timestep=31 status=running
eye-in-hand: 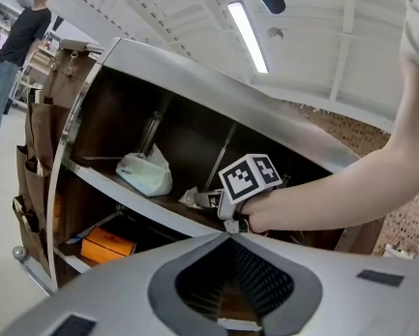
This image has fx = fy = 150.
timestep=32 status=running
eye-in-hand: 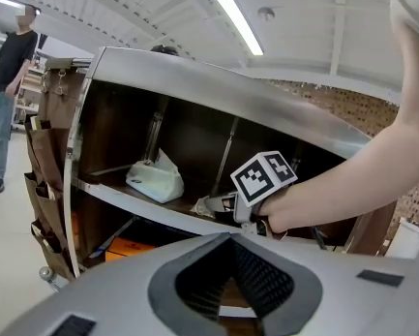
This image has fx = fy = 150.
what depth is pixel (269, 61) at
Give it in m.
2.202 metres.
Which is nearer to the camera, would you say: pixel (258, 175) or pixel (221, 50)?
Pixel (258, 175).
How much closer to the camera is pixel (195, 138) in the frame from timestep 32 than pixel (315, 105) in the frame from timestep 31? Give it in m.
1.288 metres.
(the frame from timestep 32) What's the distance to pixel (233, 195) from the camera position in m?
0.271 metres.
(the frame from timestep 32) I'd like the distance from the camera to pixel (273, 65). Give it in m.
2.176 metres.
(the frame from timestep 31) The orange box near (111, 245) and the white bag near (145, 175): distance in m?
0.246 metres.
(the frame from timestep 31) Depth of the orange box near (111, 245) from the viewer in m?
0.366 metres.
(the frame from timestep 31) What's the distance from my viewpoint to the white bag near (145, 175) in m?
0.362 metres.
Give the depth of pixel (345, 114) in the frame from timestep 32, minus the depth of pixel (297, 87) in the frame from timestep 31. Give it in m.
-0.606 metres.
